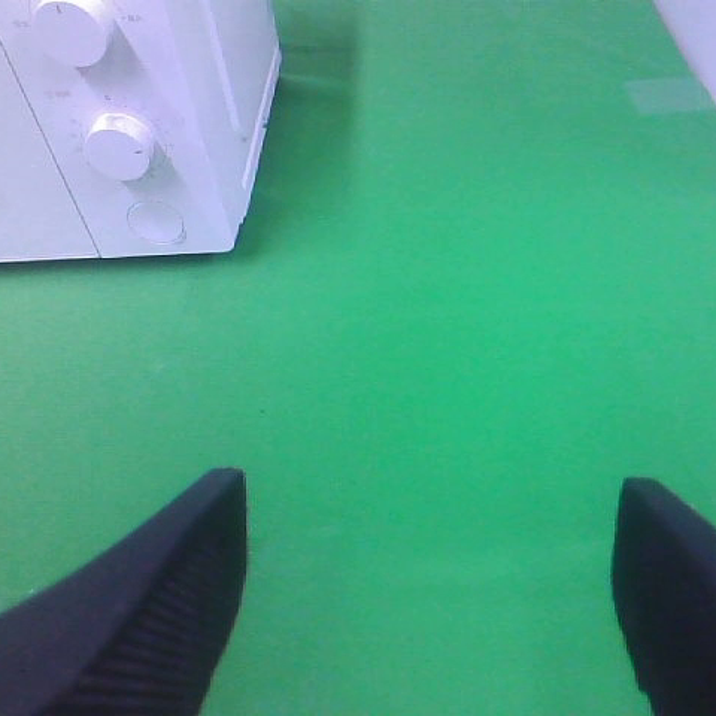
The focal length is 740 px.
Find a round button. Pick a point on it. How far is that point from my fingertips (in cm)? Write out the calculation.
Where the fingertips would meet: pixel (438, 524), depth ≈ 12.0 cm
Round button: pixel (73, 30), depth ≈ 38.5 cm
Forward = object depth - fingertip depth = 38.5 - 12.0 = 26.5 cm
Right of the fingertips ≈ -18.6 cm
Down from the fingertips ≈ -18.4 cm
Total distance = sqrt(forward^2 + right^2 + down^2) = sqrt(26.5^2 + (-18.6)^2 + (-18.4)^2) = 37.2 cm
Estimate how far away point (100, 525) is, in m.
0.394
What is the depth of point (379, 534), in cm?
38.4
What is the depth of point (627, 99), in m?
0.661
